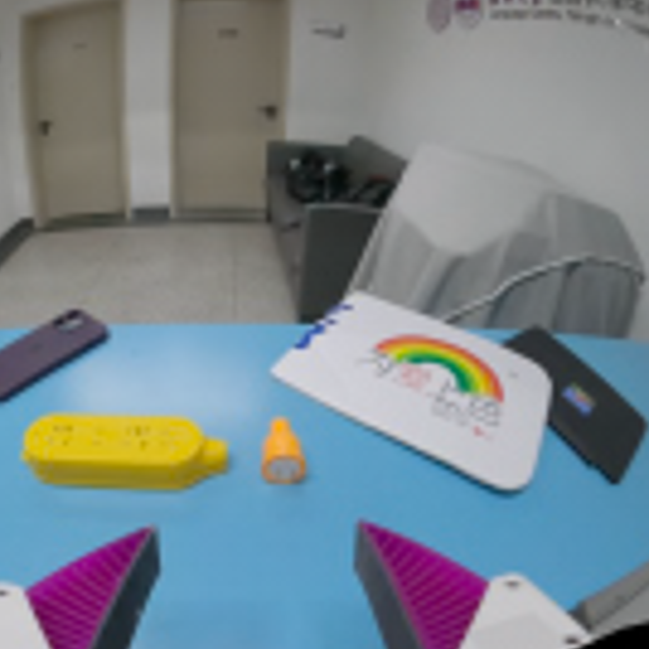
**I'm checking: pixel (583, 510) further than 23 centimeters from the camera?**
yes

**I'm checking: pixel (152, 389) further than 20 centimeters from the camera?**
yes

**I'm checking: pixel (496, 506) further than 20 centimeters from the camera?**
yes

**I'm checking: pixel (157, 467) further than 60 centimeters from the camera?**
no

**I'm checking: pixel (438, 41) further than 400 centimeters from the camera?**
no

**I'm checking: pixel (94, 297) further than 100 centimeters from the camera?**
yes

